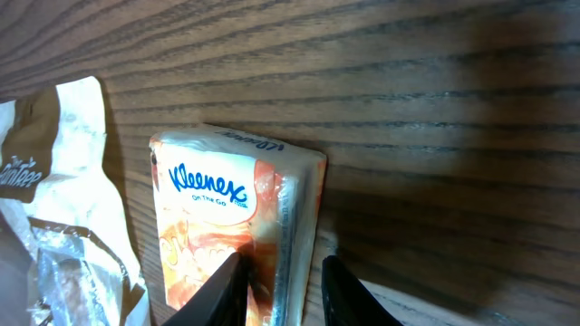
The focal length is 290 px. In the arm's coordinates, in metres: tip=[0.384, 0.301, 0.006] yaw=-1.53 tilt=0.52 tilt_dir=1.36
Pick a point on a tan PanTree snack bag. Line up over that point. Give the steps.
Tan PanTree snack bag: at (61, 205)
Spot straight below the gripper: (286, 269)
Gap right in the image ~ -0.128 m
Gap up in the image ~ -0.005 m (measured in the arm's xy plane; from this camera angle, the point appears above the landing spot)
Image right, in the arm's axes = (cos(yaw), sin(yaw)) = (cos(-1.53), sin(-1.53)) = (0.041, -0.999)
Image up, in the arm's axes = (-sin(yaw), cos(yaw)) = (0.999, 0.041)
Move = gap right * image right + gap up * image up = -0.128 * (0.041, -0.999) + (-0.005) * (0.999, 0.041) = (-0.010, 0.128) m
Target = tip + move = (0.384, 0.301) + (-0.010, 0.128) = (0.374, 0.429) m
Distance to move = sqrt((-0.010)**2 + 0.128**2) = 0.128 m
Already lined up (within 0.02 m)? 0.128 >= 0.02, so no
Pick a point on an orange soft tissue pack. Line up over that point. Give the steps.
Orange soft tissue pack: at (238, 180)
Spot straight below the gripper: (286, 269)
Gap right in the image ~ -0.011 m
Gap up in the image ~ 0.031 m
Image right, in the arm's axes = (cos(yaw), sin(yaw)) = (cos(-1.53), sin(-1.53)) = (0.041, -0.999)
Image up, in the arm's axes = (-sin(yaw), cos(yaw)) = (0.999, 0.041)
Move = gap right * image right + gap up * image up = -0.011 * (0.041, -0.999) + 0.031 * (0.999, 0.041) = (0.031, 0.012) m
Target = tip + move = (0.384, 0.301) + (0.031, 0.012) = (0.415, 0.313) m
Distance to move = sqrt(0.031**2 + 0.012**2) = 0.033 m
Already lined up (within 0.02 m)? 0.033 >= 0.02, so no
